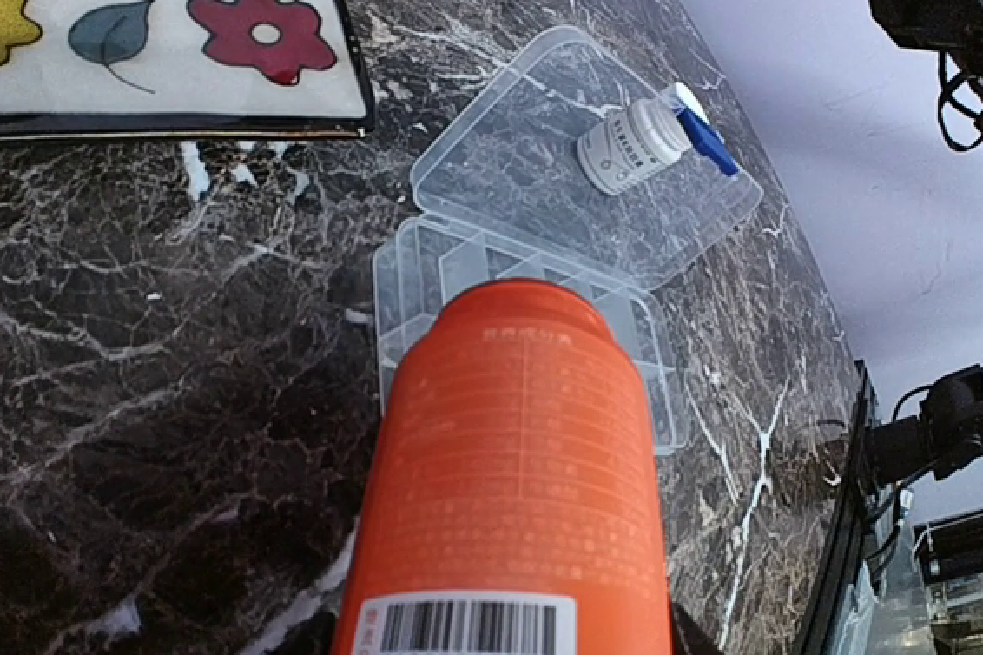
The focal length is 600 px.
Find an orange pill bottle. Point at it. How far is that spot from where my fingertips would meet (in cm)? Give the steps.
Where the fingertips would meet: at (498, 638), depth ~ 9.2 cm
Orange pill bottle: at (504, 614), depth ~ 6.4 cm
Ahead = object depth - fingertip depth = 6.4 - 9.2 = -2.8 cm
Right of the fingertips ~ 0.0 cm
Down from the fingertips ~ -2.0 cm
Straight-line distance = sqrt(ahead**2 + right**2 + down**2) = sqrt((-2.8)**2 + 0.0**2 + (-2.0)**2) = 3.4 cm
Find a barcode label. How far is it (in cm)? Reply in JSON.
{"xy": [473, 636], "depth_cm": 6.2}
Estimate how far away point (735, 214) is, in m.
0.212
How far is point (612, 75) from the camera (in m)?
0.143
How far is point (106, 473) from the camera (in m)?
0.097
